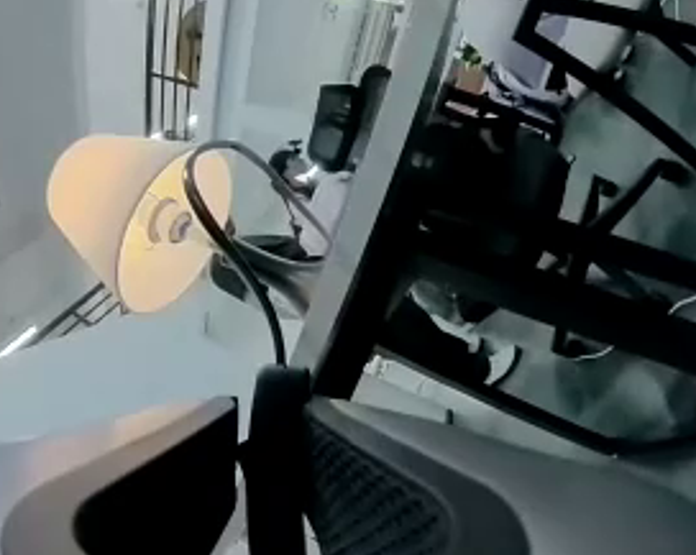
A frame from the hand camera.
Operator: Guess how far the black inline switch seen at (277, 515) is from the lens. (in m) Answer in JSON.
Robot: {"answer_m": 0.11}
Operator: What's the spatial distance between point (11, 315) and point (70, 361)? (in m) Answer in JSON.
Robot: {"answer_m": 3.96}
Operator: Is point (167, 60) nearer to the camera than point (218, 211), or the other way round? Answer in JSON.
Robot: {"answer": "point (218, 211)"}
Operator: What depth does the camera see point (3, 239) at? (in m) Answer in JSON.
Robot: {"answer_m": 4.07}
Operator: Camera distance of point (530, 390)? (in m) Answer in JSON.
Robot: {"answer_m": 1.43}
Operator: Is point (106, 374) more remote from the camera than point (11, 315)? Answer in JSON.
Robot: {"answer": false}
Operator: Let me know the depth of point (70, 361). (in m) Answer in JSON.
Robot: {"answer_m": 2.06}
